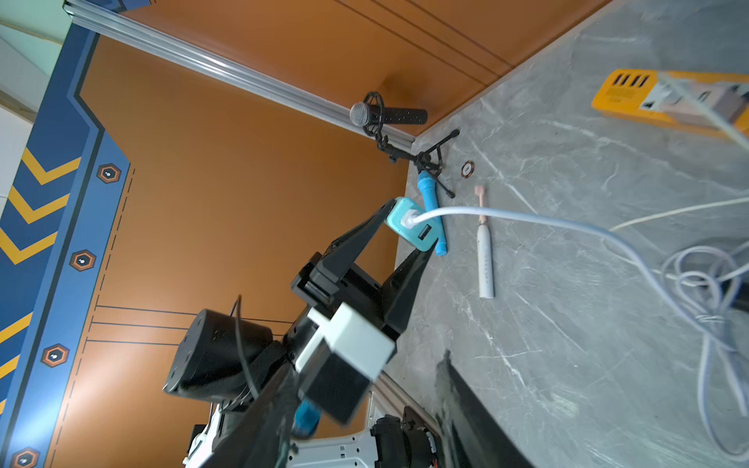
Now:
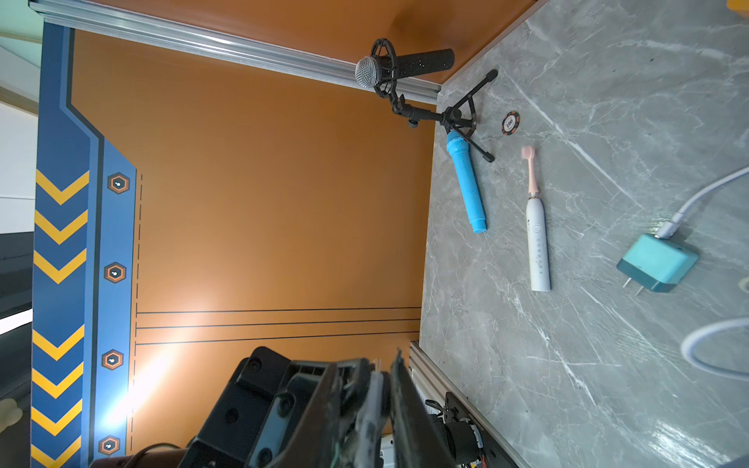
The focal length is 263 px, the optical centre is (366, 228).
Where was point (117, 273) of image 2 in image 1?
[85, 261]
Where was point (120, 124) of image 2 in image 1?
[123, 121]
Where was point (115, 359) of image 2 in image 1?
[58, 355]
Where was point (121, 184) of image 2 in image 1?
[111, 174]
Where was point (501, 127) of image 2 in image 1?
[461, 172]
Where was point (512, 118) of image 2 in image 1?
[468, 166]
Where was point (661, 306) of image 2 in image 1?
[566, 299]
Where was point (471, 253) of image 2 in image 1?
[433, 273]
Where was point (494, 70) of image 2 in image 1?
[457, 130]
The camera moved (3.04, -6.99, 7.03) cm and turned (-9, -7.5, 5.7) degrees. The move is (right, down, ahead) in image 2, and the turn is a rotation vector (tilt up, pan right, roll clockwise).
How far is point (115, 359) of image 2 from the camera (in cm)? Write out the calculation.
Match in image 1: (58, 355)
Lens distortion: small, but non-square pixels can throw off triangulation
Estimated depth ≈ 62.8 cm
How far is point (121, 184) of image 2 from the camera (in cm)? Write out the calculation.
Match in image 1: (111, 174)
Lens distortion: small
Corrected for the turn = (111, 174) rotated by (9, 7.5, -5.7) degrees = (158, 160)
Shift in x = 158 - 121 = 37 px
Pixels from centre = 158 - 366 = -208 px
Depth = (focal length · move right - pixels from centre · move ahead) / shift = (263 · 3.04 - (-208) · 7.03) / 37 = (799.52 - (-1462.24)) / 37 = 2261.76 / 37 = 61.1 cm
